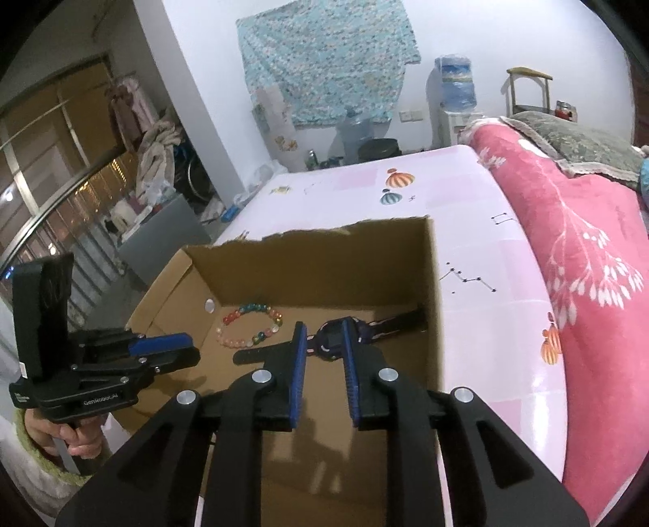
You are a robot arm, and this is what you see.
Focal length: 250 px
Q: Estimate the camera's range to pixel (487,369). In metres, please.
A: I'd estimate 0.175 metres.
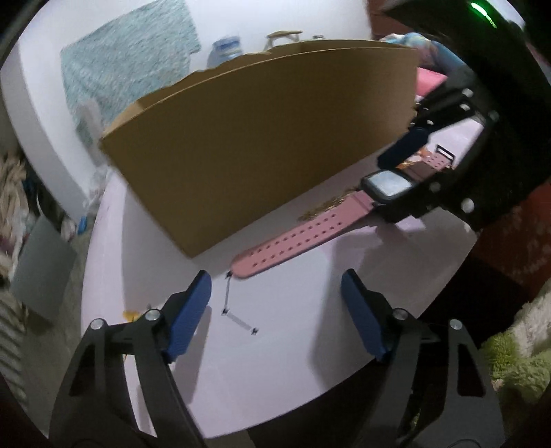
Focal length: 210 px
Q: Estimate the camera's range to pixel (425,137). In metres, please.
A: I'd estimate 0.126 metres.
